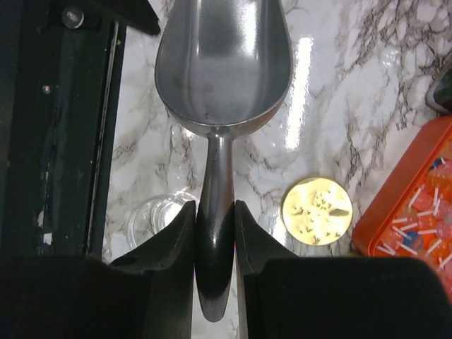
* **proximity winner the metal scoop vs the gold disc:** The metal scoop.
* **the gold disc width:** 0.082 m.
